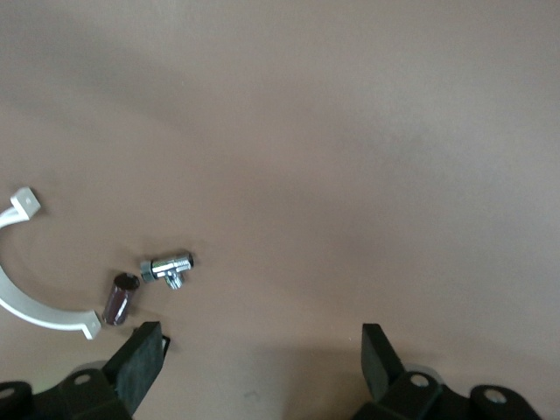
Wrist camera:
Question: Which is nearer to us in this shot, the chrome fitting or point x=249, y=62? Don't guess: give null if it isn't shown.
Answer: point x=249, y=62

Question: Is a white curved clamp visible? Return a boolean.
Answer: true

